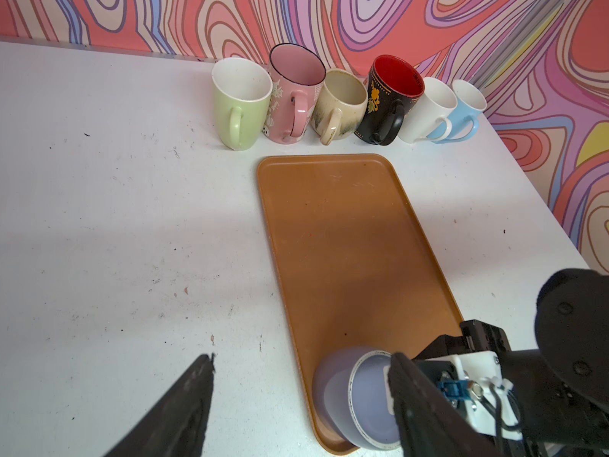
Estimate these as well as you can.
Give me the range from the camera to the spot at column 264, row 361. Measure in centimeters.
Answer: ~30.4 centimeters
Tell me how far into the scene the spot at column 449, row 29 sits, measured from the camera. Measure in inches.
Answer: ~24.4 inches
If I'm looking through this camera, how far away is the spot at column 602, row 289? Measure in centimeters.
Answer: ~12.9 centimeters
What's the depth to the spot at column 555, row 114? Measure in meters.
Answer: ~0.633 meters
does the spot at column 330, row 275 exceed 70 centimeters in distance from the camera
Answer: no
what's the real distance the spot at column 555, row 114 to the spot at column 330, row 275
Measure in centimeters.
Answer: ~71.7 centimeters
